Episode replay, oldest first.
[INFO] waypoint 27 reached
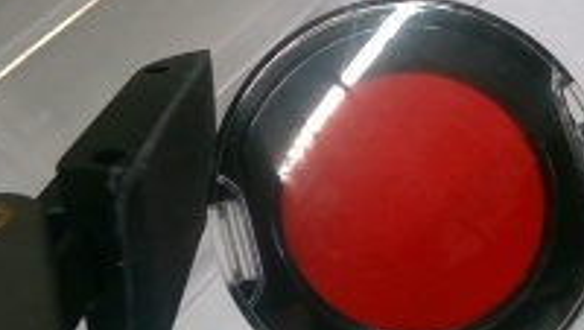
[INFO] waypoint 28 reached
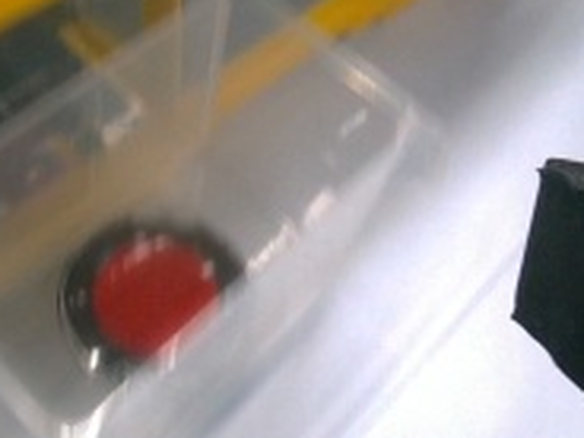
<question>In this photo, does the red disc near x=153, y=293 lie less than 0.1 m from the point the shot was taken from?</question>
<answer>no</answer>
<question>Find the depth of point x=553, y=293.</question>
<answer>0.100 m</answer>
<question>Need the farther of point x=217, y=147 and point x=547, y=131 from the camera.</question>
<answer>point x=547, y=131</answer>
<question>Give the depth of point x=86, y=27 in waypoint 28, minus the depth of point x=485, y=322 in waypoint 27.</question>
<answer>0.187 m</answer>
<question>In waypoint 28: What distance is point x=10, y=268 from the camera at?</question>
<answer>0.222 m</answer>
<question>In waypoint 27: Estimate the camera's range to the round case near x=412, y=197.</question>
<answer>0.087 m</answer>
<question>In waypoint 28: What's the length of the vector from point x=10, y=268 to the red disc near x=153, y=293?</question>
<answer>0.051 m</answer>
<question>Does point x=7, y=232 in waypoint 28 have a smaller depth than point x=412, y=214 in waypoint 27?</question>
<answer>no</answer>
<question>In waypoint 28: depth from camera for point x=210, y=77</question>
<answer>0.225 m</answer>
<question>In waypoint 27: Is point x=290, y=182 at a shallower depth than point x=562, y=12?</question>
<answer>yes</answer>
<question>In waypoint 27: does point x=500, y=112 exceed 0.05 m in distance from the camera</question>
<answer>yes</answer>
